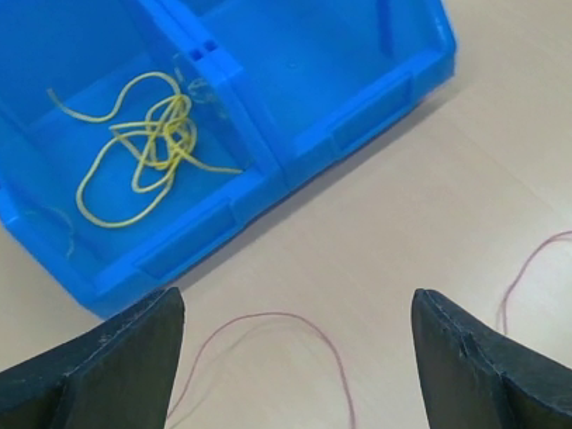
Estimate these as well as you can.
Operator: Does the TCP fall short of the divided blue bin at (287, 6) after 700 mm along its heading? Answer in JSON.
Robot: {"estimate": false}
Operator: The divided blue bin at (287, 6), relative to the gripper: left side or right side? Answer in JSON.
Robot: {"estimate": "left"}
